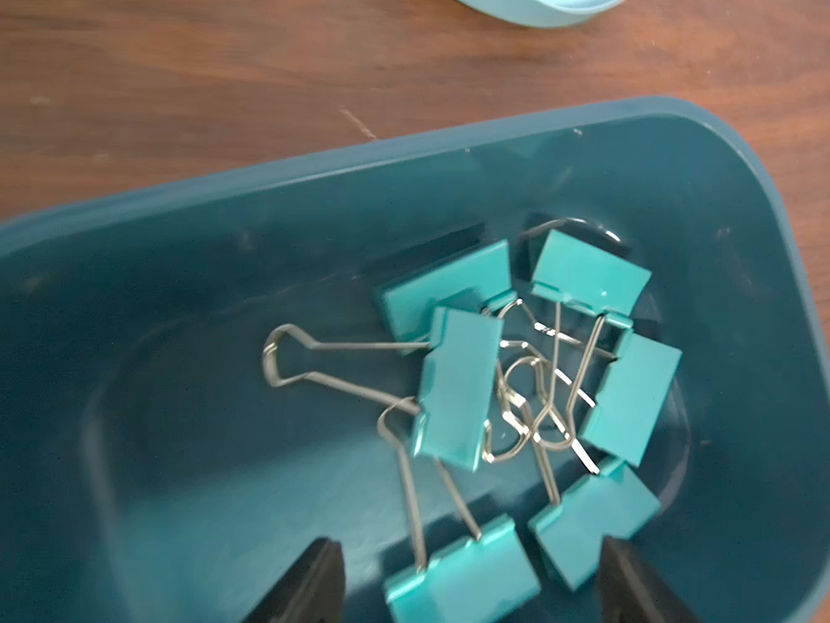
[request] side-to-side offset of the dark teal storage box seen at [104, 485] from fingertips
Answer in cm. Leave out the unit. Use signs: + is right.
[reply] -10.4
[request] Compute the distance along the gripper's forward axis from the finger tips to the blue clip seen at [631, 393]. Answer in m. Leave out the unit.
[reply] 0.082
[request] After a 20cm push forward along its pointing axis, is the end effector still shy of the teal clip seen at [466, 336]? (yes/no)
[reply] no
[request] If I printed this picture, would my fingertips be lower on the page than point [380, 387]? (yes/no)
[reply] yes
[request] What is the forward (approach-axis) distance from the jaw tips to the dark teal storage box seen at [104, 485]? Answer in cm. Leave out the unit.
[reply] 2.2
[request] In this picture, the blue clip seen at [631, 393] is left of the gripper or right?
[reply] right
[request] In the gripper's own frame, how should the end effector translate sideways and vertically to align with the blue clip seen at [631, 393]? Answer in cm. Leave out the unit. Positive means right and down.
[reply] [7.2, 2.7]
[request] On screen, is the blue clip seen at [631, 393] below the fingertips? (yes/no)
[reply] no
